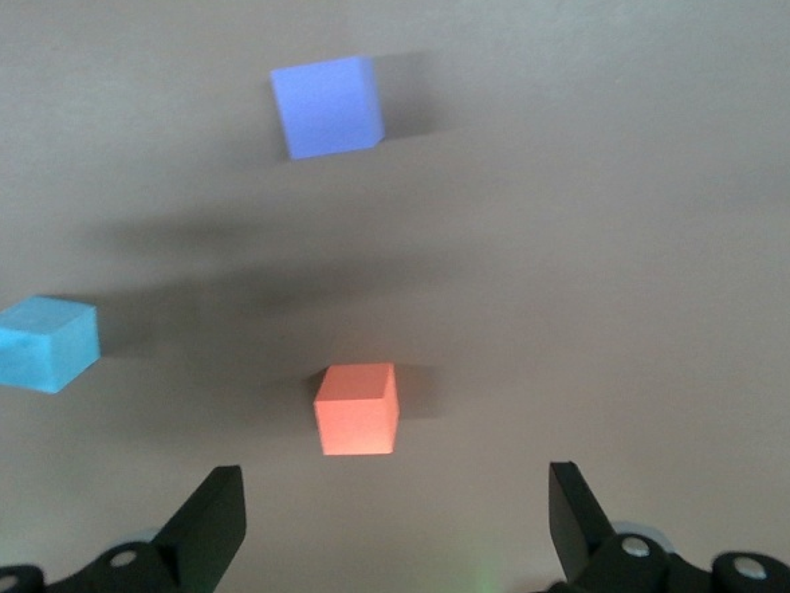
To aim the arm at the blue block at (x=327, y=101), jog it 2.2 inches to the left and 6.3 inches up.
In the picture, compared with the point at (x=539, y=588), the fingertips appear higher.
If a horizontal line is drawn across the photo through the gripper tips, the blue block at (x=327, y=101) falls above it.
